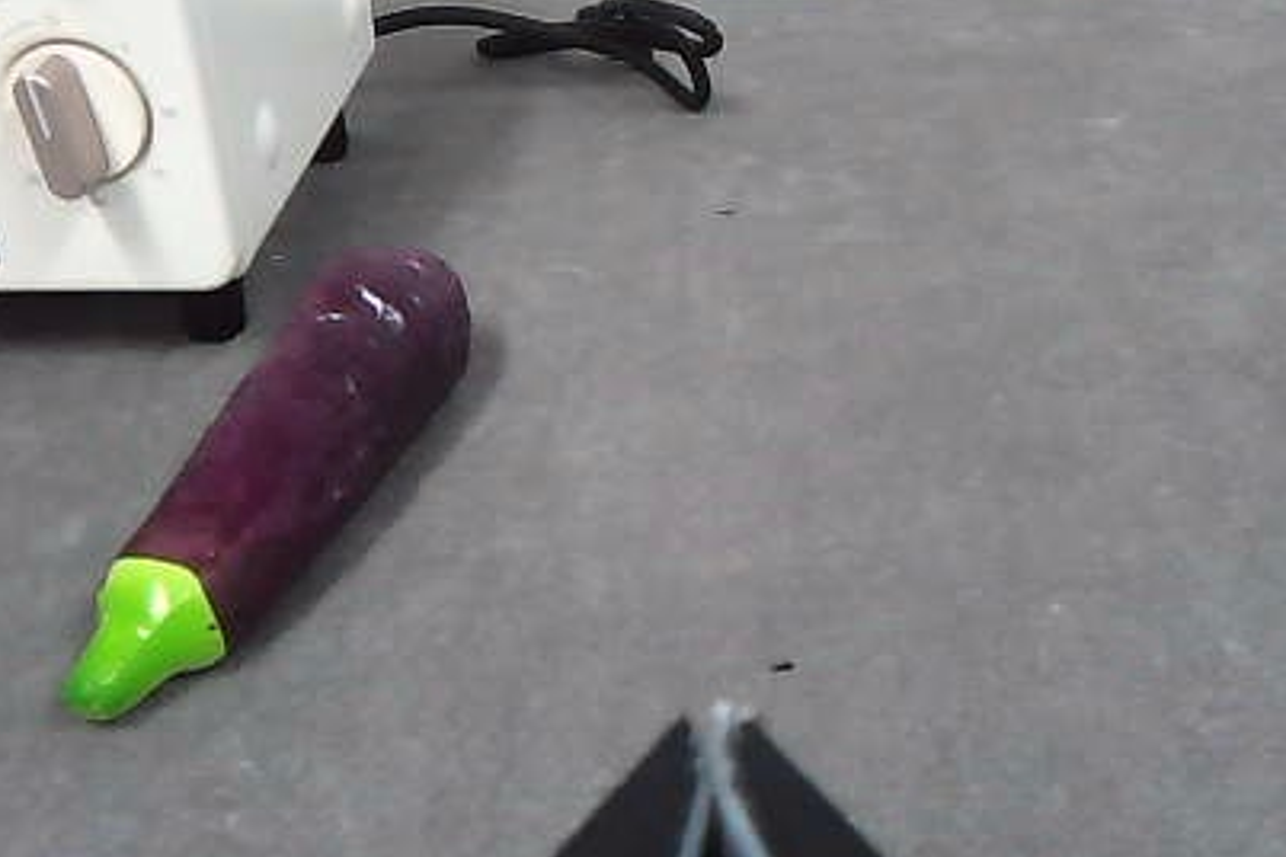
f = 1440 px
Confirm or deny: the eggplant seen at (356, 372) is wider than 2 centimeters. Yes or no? yes
